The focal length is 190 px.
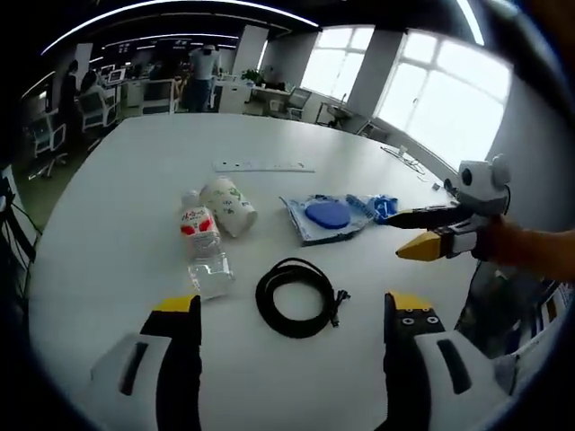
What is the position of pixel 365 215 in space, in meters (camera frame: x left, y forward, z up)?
(-0.167, 0.413, -0.005)

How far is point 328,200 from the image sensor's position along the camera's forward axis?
439 millimetres

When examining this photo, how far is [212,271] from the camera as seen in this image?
0.19 meters

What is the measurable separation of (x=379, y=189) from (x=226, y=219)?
547 millimetres

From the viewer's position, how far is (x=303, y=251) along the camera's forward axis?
30.9 centimetres

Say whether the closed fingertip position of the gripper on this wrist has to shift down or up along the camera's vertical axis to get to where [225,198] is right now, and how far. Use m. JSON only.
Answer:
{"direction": "up", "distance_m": 0.072}

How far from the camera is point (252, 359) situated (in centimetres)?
16.1

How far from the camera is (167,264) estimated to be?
0.21 meters

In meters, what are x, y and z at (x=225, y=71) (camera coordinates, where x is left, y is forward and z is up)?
(1.970, 4.181, 4.224)

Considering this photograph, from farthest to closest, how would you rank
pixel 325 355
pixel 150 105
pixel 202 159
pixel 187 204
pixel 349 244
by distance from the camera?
pixel 150 105
pixel 202 159
pixel 349 244
pixel 187 204
pixel 325 355

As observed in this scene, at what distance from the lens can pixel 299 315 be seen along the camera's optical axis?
0.22 meters

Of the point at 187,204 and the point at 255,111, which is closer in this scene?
the point at 187,204

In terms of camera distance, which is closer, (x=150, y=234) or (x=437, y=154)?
(x=150, y=234)

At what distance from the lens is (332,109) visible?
2.69 m

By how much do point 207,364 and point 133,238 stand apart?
8.50 inches

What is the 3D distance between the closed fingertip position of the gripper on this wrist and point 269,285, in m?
0.12

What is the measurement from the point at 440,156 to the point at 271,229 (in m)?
2.43

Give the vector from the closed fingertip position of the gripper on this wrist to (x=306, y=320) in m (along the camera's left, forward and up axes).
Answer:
(-0.021, 0.093, -0.088)

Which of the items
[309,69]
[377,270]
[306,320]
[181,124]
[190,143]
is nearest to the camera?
[306,320]

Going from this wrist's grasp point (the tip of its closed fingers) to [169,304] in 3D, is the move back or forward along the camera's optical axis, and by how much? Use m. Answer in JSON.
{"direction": "back", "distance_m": 0.043}

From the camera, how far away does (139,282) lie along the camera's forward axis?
17.7 centimetres

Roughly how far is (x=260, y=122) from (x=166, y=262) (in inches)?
31.40

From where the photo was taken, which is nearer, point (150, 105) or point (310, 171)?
point (310, 171)

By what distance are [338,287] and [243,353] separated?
0.17 metres

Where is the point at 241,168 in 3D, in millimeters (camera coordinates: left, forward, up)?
(128, 454, 114)

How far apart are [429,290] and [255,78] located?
3.76m

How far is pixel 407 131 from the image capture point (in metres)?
2.05
